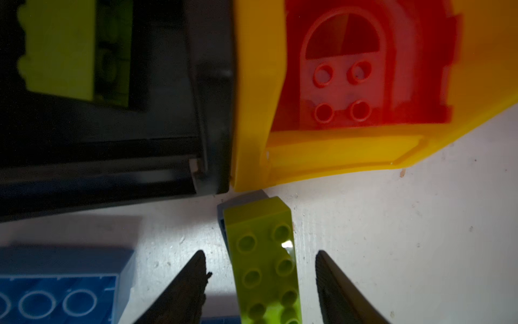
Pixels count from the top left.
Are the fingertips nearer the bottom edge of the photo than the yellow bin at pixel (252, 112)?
Yes.
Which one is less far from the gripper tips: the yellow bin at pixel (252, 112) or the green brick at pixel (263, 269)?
Between the yellow bin at pixel (252, 112) and the green brick at pixel (263, 269), the end effector is closest to the green brick.
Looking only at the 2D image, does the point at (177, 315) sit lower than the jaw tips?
Yes.
